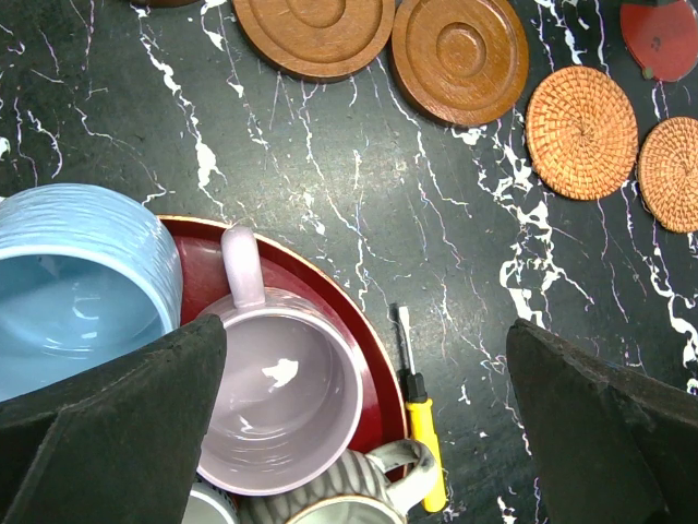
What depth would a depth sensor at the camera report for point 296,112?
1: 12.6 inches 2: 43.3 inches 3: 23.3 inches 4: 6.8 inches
1: 12.6 inches
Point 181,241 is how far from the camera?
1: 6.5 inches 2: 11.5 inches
2: 11.5 inches
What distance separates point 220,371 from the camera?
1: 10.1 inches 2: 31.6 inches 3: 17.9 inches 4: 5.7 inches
4: 5.7 inches
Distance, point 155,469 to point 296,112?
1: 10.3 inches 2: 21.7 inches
1: 10.3 inches
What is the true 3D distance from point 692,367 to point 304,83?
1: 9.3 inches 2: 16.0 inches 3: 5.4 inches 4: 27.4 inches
2: 16.0 inches
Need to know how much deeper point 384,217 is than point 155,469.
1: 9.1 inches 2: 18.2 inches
1: 9.1 inches
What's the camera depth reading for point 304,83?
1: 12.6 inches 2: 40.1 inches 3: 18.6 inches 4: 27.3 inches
1: 12.6 inches
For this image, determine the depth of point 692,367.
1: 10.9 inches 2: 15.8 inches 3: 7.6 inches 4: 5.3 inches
2: 15.8 inches
